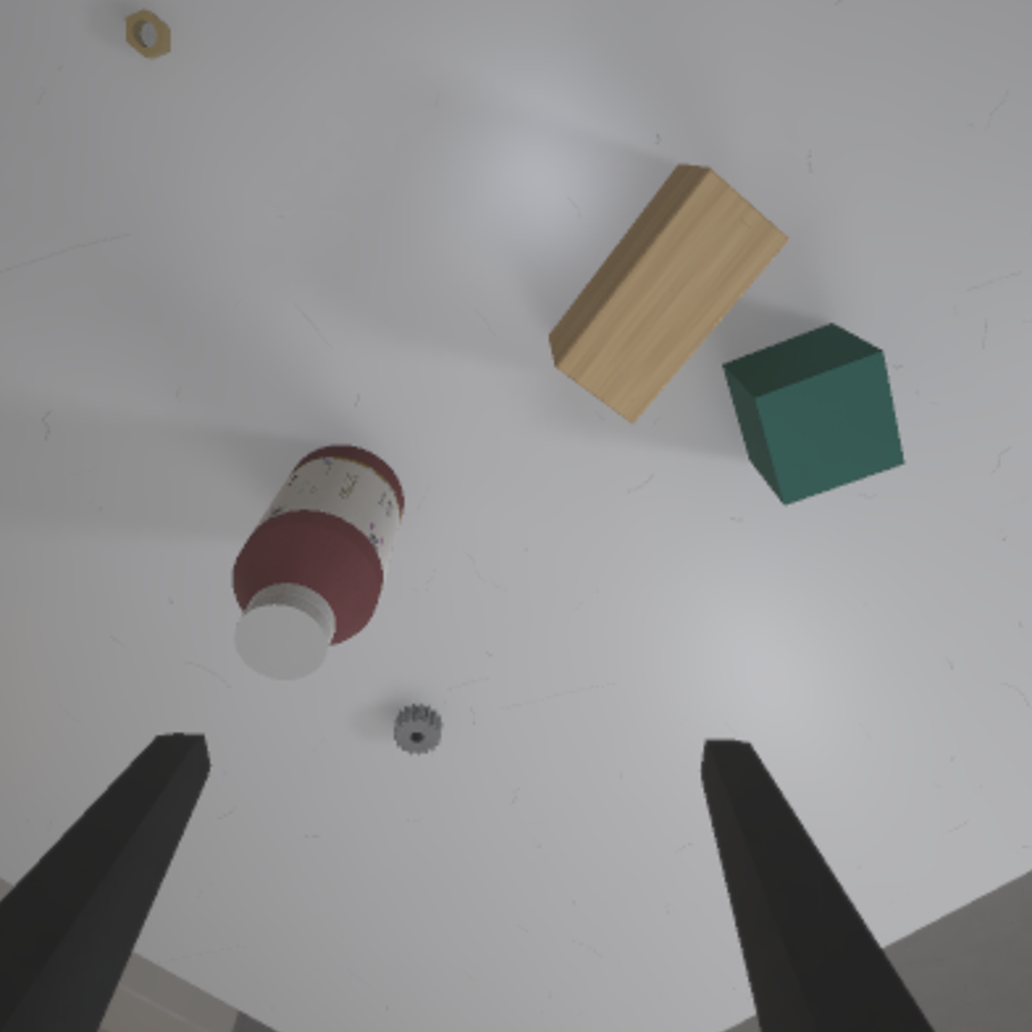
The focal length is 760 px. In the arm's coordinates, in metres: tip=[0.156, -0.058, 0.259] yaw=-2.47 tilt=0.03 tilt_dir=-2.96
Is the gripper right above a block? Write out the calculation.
Block: at (663, 290)
Where the gripper would land: (487, 374)
Error right in the image ≈ 0.062 m
Error up in the image ≈ 0.044 m
Image right, in the arm's axes = (cos(yaw), sin(yaw)) = (cos(-2.47), sin(-2.47)) = (-0.783, -0.622)
Image up, in the arm's axes = (-sin(yaw), cos(yaw)) = (0.622, -0.783)
Move = error right × image right + error up × image up = 0.062 × (-0.783, -0.622) + 0.044 × (0.622, -0.783) = (-0.021, -0.073) m
Goal = tip + move = (0.156, -0.058) + (-0.021, -0.073) = (0.135, -0.131) m
Distance to move = √((-0.021)² + (-0.073)²) = 0.076 m
Lined up (within 0.02 m)? 0.076 ≥ 0.02, so no
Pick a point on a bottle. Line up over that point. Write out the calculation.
Bottle: at (316, 560)
Where the gripper would land: (487, 374)
Error right in the image ≈ -0.057 m
Error up in the image ≈ -0.041 m
Image right, in the arm's axes = (cos(yaw), sin(yaw)) = (cos(-2.47), sin(-2.47)) = (-0.783, -0.622)
Image up, in the arm's axes = (-sin(yaw), cos(yaw)) = (0.622, -0.783)
Move = error right × image right + error up × image up = -0.057 × (-0.783, -0.622) + (-0.041) × (0.622, -0.783) = (0.019, 0.068) m
Goal = tip + move = (0.156, -0.058) + (0.019, 0.068) = (0.175, 0.010) m
Distance to move = √(0.019² + 0.068²) = 0.071 m
Lined up before the move (within 0.02 m)? 0.071 ≥ 0.02, so no
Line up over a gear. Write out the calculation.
Gear: at (418, 728)
Where the gripper would land: (487, 374)
Error right in the image ≈ -0.037 m
Error up in the image ≈ -0.185 m
Image right, in the arm's axes = (cos(yaw), sin(yaw)) = (cos(-2.47), sin(-2.47)) = (-0.783, -0.622)
Image up, in the arm's axes = (-sin(yaw), cos(yaw)) = (0.622, -0.783)
Move = error right × image right + error up × image up = -0.037 × (-0.783, -0.622) + (-0.185) × (0.622, -0.783) = (-0.086, 0.168) m
Goal = tip + move = (0.156, -0.058) + (-0.086, 0.168) = (0.070, 0.110) m
Distance to move = √((-0.086)² + 0.168²) = 0.189 m
Lined up before the move (within 0.02 m)? 0.189 ≥ 0.02, so no
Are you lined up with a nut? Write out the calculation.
Nut: at (135, 35)
Where the gripper would land: (487, 374)
Error right in the image ≈ -0.121 m
Error up in the image ≈ 0.122 m
Image right, in the arm's axes = (cos(yaw), sin(yaw)) = (cos(-2.47), sin(-2.47)) = (-0.783, -0.622)
Image up, in the arm's axes = (-sin(yaw), cos(yaw)) = (0.622, -0.783)
Move = error right × image right + error up × image up = -0.121 × (-0.783, -0.622) + 0.122 × (0.622, -0.783) = (0.171, -0.020) m
Goal = tip + move = (0.156, -0.058) + (0.171, -0.020) = (0.327, -0.078) m
Distance to move = √(0.171² + (-0.020)²) = 0.172 m
Lined up (within 0.02 m)? 0.172 ≥ 0.02, so no
